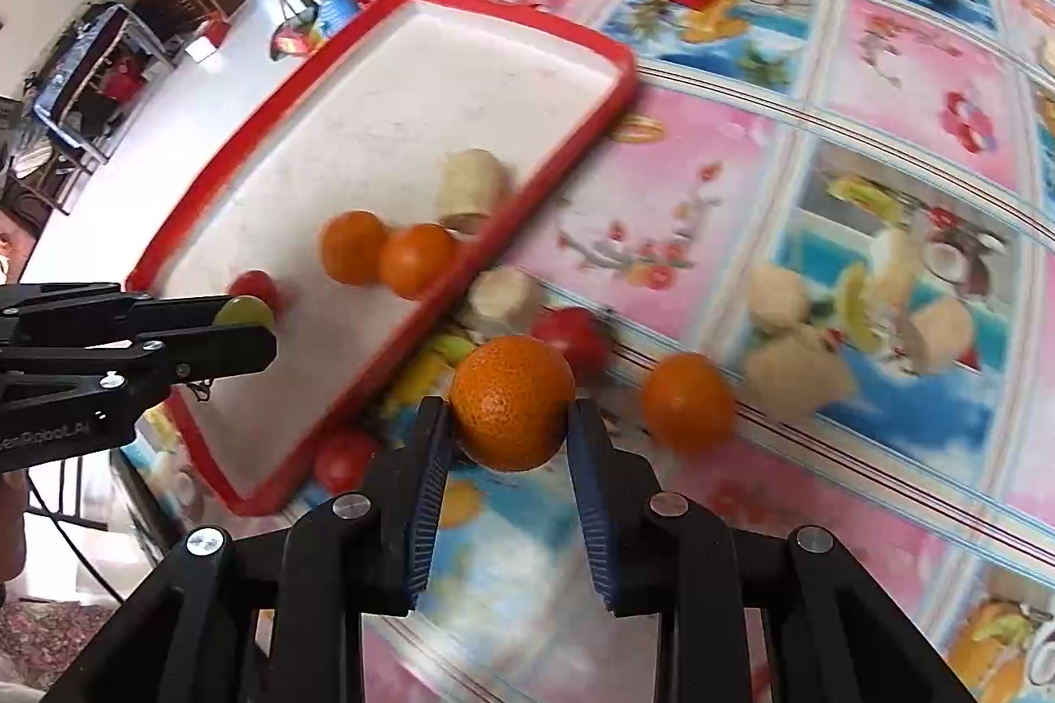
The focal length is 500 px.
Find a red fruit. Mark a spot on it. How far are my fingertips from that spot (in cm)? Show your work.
Where the fingertips would meet: pixel (509, 421), depth ≈ 12.9 cm
Red fruit: pixel (573, 334), depth ≈ 17.9 cm
Ahead = object depth − fingertip depth = 17.9 − 12.9 = 5.0 cm
Right of the fingertips ≈ 2.4 cm
Down from the fingertips ≈ -1.8 cm
Total distance = √(ahead² + right² + down²) = √(5.0² + 2.4² + (-1.8)²) = 5.8 cm
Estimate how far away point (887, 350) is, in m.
0.155
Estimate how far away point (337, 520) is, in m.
0.074
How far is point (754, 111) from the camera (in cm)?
22.1
